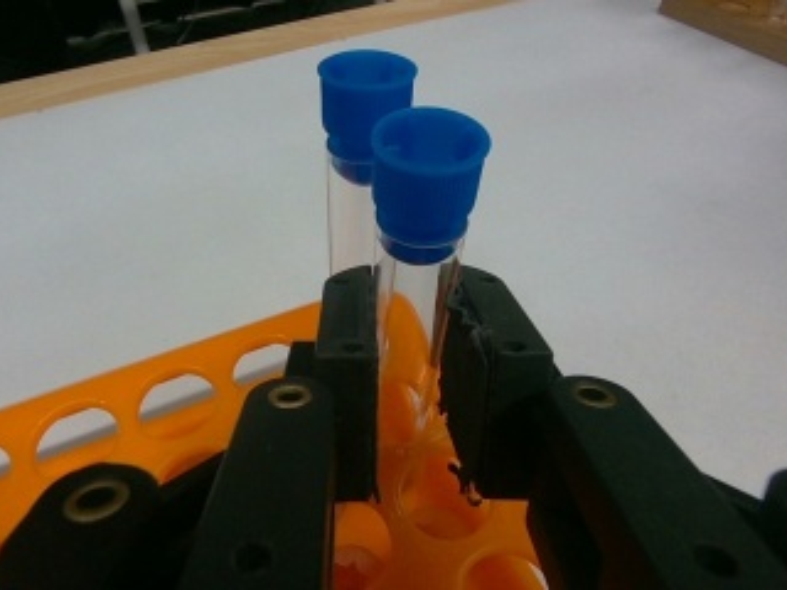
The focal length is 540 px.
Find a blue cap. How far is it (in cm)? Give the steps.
Position in the image: (429, 141)
Edges: (431, 109), (431, 261)
Size in the image = 261 - 109 = 152 px
Actual size ≈ 1.9 cm
Distance = focal length · actual size / size in the image = 540 · 1.9 / 152 = 6.8 cm
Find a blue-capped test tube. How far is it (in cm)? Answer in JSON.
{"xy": [367, 77], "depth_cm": 7.8}
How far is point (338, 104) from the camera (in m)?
0.075
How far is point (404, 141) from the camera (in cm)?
6.7
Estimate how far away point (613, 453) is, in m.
0.061
